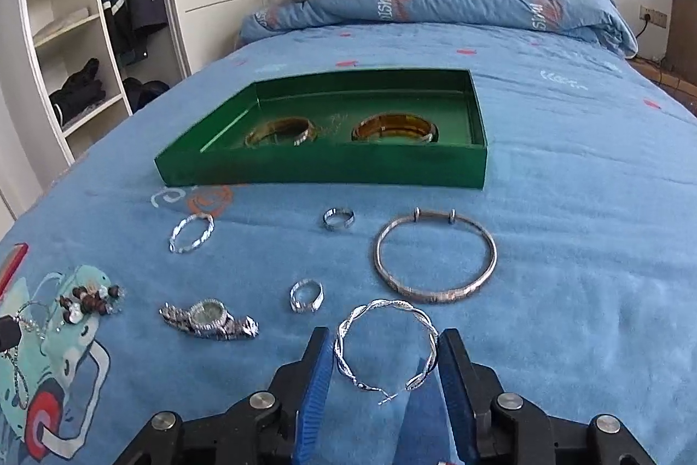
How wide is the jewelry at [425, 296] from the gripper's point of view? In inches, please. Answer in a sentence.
My estimate is 2.8 inches.
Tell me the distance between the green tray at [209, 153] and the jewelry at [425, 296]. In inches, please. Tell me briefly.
8.5 inches or so.
